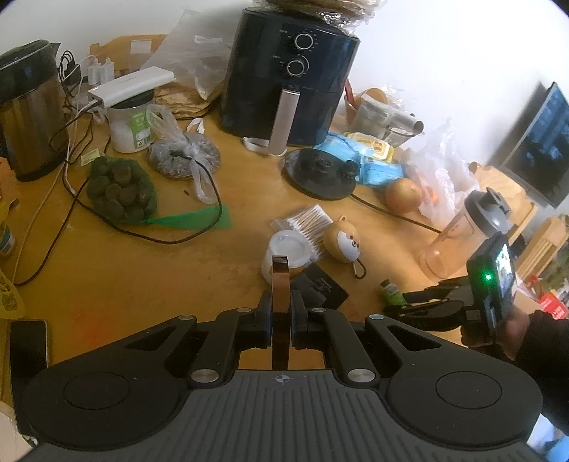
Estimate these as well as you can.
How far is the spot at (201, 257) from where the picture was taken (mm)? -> 355 mm
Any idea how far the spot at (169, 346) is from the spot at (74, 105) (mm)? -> 721 mm
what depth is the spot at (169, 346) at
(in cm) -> 7.4 cm
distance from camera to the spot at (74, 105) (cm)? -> 45.2 cm
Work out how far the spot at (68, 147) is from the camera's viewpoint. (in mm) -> 373 mm
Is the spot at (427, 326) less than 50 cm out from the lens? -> yes
